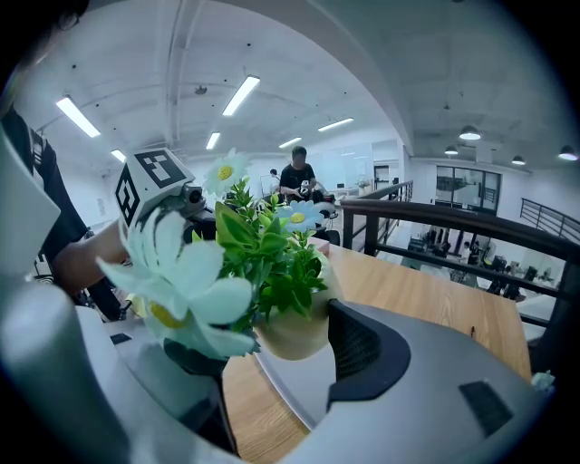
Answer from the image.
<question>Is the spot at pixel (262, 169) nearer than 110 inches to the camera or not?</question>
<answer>No</answer>
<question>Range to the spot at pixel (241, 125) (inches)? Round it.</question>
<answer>158 inches</answer>
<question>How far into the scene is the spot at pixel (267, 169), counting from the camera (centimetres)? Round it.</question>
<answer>598 centimetres</answer>
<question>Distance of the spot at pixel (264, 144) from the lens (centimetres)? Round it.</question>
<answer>550 centimetres</answer>
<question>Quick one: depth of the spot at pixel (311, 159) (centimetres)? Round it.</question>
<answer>524 centimetres</answer>
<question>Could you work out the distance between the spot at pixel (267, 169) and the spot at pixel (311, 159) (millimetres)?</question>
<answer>2039 millimetres</answer>
